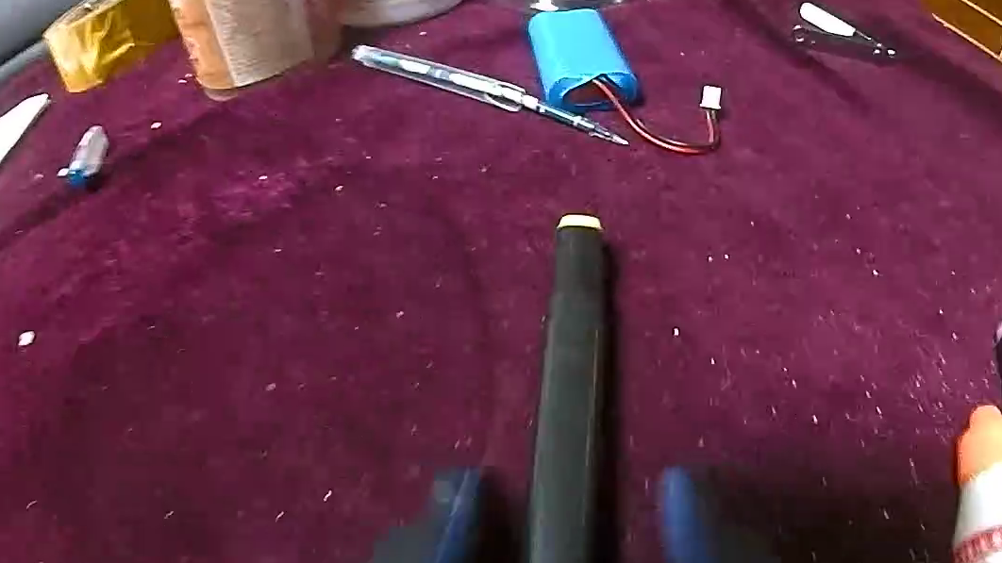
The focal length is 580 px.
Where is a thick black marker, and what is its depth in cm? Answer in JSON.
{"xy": [565, 458], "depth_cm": 11.7}
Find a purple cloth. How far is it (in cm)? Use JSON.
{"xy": [288, 313], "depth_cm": 15.7}
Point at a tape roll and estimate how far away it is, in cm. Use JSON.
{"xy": [120, 24], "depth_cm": 25.5}
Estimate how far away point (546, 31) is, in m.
0.224
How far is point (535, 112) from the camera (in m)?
0.210
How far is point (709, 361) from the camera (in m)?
0.145
